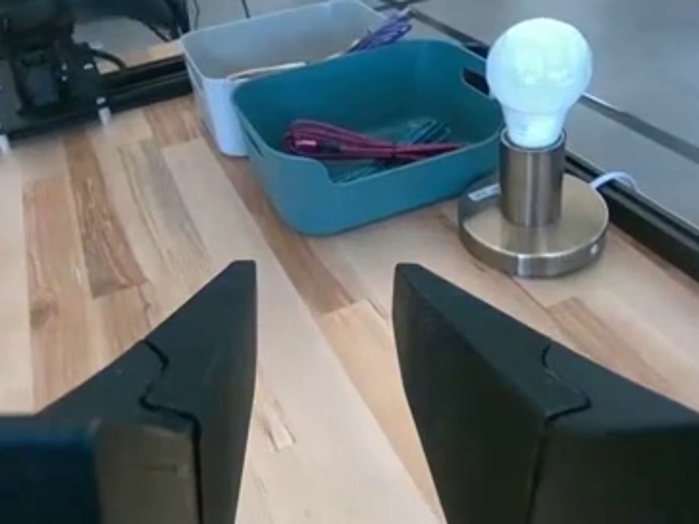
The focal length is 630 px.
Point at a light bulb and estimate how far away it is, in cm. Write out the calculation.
Pixel: (542, 51)
Edge pixels: (540, 18), (540, 147)
Size in pixels = 147 − 18 = 129 px
Real size ≈ 7.7 cm
Distance = focal length × real size / size in pixels = 630 × 7.7 / 129 = 37.6 cm
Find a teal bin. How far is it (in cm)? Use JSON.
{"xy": [374, 91], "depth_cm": 55.7}
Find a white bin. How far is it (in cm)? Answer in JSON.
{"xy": [301, 33], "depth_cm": 66.2}
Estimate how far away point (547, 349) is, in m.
0.072
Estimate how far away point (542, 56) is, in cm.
35.3
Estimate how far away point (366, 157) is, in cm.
50.0
